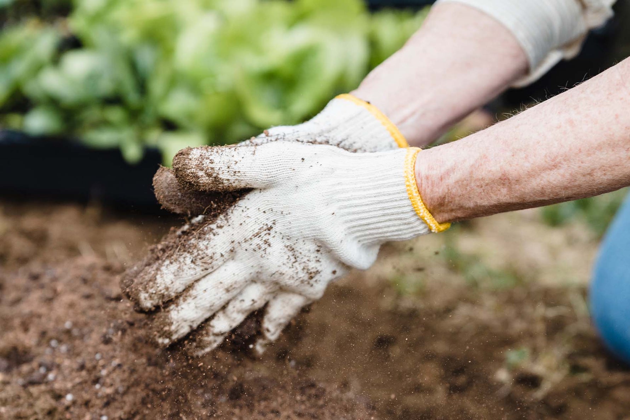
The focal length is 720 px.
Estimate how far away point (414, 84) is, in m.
0.571
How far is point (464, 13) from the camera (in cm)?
57.7
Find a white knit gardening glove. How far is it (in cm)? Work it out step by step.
Location: (276, 235)
Edge pixels: (135, 300), (412, 167)
Apparent span = sqrt((412 - 135)**2 + (300 - 167)**2) = 307 px
Physical span ~ 21.7 cm
Distance = focal length * physical span / apparent span = 720 * 21.7 / 307 = 50.9 cm
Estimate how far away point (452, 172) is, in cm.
47.3
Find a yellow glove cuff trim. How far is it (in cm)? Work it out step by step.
Location: (417, 193)
Edge pixels: (407, 148), (435, 232)
Apparent span = sqrt((435 - 407)**2 + (232 - 148)**2) = 89 px
Physical span ~ 6.0 cm
Distance = focal length * physical span / apparent span = 720 * 6.0 / 89 = 48.5 cm
